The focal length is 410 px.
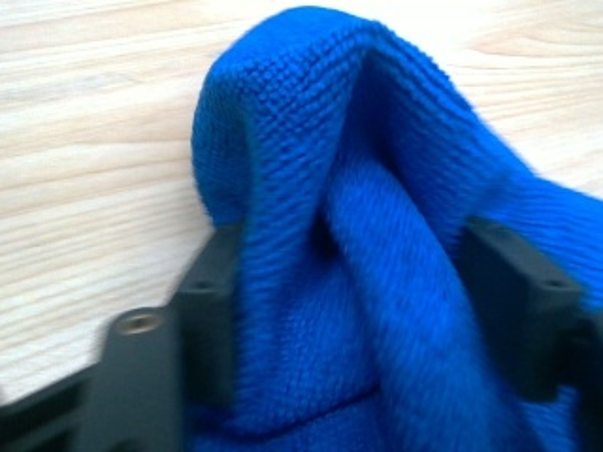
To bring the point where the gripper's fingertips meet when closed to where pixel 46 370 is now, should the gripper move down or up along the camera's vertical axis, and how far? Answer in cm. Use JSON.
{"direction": "down", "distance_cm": 2.7}

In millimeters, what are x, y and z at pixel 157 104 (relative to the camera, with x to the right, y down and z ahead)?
(-50, -42, 143)

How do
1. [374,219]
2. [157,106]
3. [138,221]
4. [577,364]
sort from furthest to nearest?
[157,106] > [138,221] > [374,219] > [577,364]

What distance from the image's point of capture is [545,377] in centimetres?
6.9

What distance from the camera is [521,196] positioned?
96mm

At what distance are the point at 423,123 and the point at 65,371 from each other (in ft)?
0.33

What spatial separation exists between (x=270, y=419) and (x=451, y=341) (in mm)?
37

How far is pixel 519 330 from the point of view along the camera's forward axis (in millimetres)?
69

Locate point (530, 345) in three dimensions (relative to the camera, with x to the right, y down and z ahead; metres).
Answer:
(0.039, 0.020, 0.067)

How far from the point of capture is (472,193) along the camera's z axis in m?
0.09

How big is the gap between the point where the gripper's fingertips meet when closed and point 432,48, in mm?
106

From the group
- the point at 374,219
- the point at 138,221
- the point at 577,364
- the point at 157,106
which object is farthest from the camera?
the point at 157,106

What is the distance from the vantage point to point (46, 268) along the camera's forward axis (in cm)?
11.2

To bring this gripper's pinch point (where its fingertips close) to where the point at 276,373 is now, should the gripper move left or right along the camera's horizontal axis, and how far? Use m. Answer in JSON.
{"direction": "left", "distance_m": 0.019}

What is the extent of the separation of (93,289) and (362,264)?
0.238ft

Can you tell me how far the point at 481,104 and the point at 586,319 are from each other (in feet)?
0.36

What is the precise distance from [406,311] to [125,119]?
11.2 cm

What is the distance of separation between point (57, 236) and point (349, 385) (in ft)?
0.30

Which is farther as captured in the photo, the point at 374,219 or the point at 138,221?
the point at 138,221

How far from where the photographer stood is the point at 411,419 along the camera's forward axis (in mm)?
71

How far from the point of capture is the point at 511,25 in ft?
0.59

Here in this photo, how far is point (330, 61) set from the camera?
7.9 centimetres

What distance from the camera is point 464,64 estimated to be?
6.46 inches

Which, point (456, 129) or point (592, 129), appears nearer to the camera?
point (456, 129)

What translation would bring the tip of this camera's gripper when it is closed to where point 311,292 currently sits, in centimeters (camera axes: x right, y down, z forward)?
(-1.2, 0.7, -2.4)

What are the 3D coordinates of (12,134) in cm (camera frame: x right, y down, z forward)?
(-9.2, -2.9, 13.3)

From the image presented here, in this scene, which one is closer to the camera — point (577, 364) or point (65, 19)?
point (577, 364)
